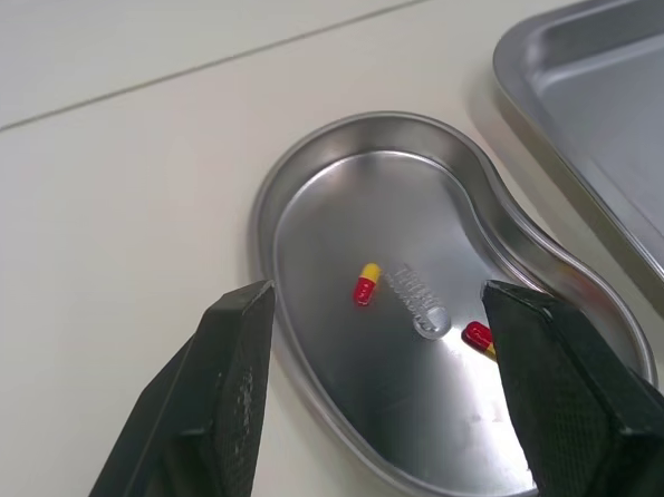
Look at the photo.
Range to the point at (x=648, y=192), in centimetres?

About 19.2 centimetres.

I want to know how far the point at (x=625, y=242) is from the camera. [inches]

About 6.8 inches.

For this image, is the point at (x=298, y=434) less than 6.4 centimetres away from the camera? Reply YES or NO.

NO.

